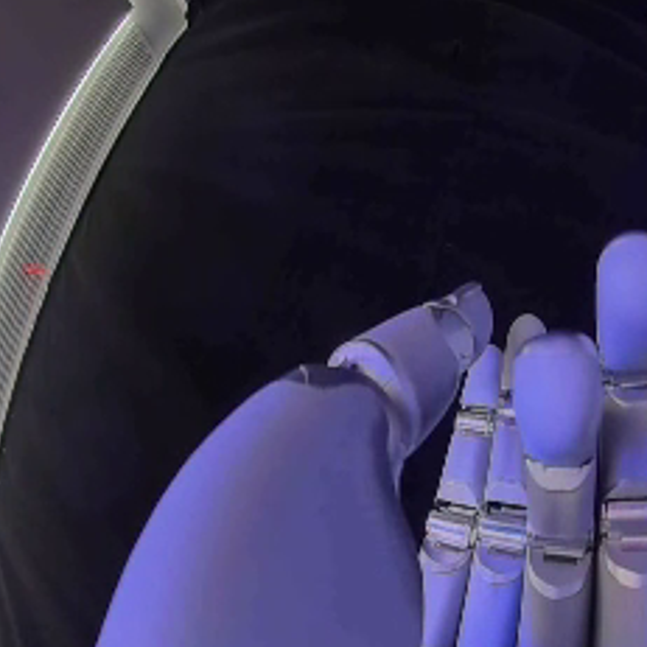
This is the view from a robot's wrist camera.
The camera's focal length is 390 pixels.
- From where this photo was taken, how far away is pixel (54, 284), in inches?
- Around 53.0 inches
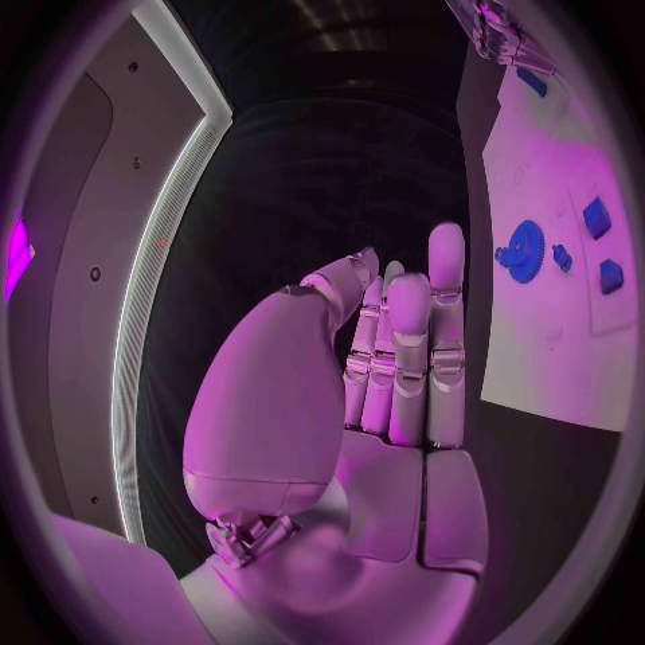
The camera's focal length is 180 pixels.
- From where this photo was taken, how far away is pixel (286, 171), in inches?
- Around 34.5 inches
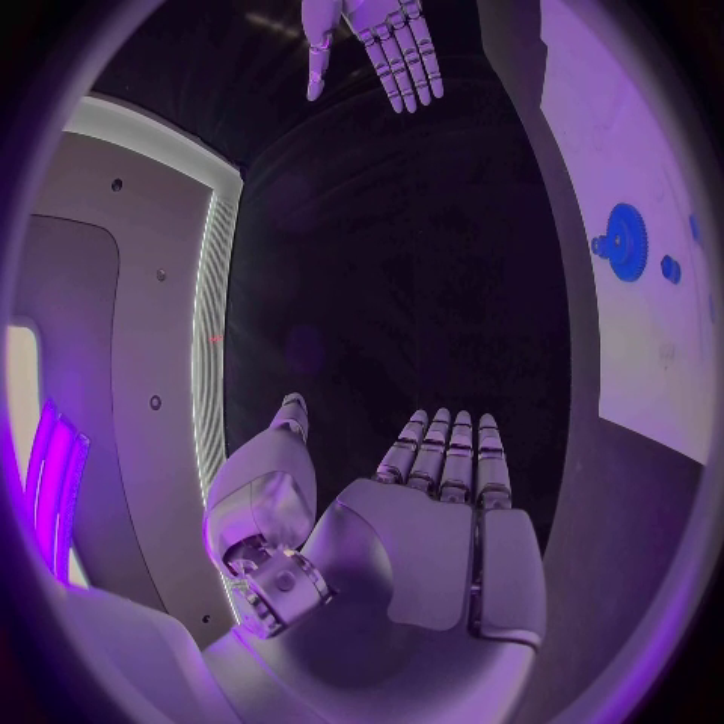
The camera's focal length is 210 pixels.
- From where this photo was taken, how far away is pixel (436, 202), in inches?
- Around 24.5 inches
